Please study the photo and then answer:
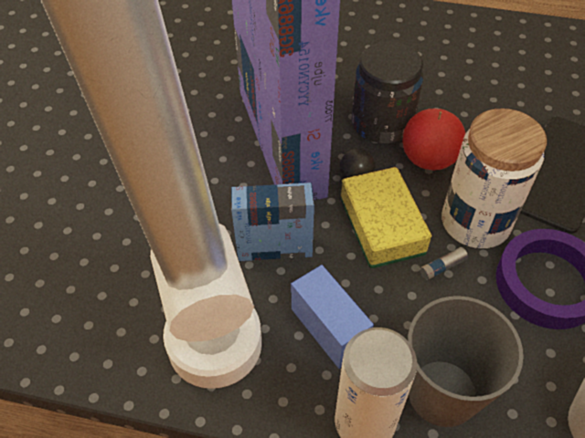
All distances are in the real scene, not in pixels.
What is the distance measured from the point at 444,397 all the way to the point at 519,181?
215 millimetres

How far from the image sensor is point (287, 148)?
645mm

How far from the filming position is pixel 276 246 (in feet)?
2.17

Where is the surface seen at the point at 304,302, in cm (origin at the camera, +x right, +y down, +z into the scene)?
(1.1, 7.6, 60.0)

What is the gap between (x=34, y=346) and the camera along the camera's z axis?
624mm

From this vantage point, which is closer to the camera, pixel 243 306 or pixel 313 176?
pixel 243 306

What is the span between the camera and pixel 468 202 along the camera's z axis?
0.64 m

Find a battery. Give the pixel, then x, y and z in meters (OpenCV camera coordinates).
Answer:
(443, 263), at (0.152, 0.045, 0.661)

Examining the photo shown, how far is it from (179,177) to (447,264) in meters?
0.36

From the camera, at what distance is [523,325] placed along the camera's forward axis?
25.01 inches

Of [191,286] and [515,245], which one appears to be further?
[515,245]

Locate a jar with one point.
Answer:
[386,91]

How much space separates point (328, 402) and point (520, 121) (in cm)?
31.1

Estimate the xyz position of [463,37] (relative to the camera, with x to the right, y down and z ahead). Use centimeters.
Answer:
(23.3, -24.6, 89.3)

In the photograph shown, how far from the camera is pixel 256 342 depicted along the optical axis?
0.59 m

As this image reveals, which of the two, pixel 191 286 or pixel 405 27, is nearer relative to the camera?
pixel 191 286

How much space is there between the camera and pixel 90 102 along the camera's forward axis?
1.116ft

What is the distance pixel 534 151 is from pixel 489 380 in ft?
0.67

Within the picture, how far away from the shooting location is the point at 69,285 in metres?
0.66
